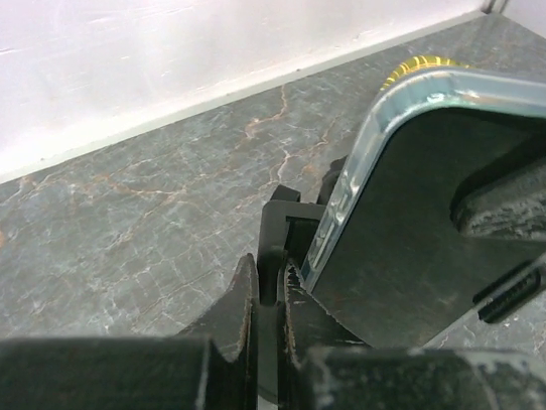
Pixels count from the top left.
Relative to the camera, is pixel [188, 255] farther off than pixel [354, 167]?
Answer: yes
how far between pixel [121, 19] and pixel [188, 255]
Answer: approx. 23.6 centimeters
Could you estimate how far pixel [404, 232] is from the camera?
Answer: approx. 11.5 centimeters
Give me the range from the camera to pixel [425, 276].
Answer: approx. 13.7 centimeters
